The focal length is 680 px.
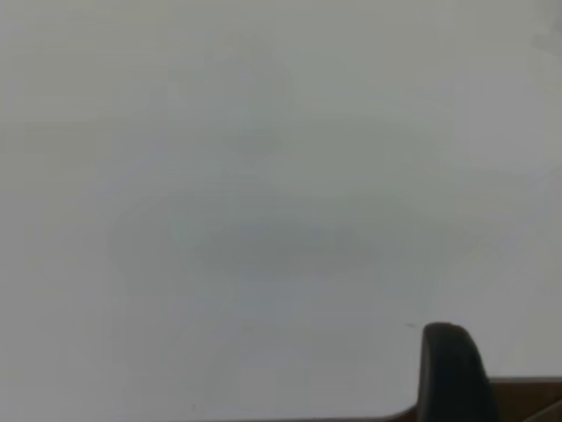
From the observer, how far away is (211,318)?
47.7cm

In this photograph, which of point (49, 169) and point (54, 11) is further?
point (54, 11)

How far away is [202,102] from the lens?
0.551 meters

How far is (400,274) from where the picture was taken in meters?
0.486

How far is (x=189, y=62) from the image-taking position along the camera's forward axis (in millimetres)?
567

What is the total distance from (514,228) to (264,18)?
270 mm

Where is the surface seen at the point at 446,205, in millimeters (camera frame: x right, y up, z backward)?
(124, 4, -508)

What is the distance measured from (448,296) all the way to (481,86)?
0.598 ft

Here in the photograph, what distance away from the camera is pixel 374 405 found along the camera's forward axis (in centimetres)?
45.0

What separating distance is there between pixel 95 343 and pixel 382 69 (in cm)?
30.5

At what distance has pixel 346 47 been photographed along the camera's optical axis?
0.571 meters

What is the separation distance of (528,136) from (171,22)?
0.306 metres

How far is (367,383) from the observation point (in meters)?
0.456

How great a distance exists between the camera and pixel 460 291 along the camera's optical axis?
480 millimetres

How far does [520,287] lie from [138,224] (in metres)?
0.278

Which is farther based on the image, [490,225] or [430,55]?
[430,55]

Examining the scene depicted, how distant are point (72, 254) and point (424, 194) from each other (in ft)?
0.855

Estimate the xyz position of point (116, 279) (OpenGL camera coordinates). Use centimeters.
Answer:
(-11.5, -4.8, -49.1)

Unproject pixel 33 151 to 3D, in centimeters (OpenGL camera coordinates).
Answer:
(-18.7, 4.5, -53.6)

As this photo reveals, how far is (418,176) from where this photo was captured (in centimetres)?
51.9
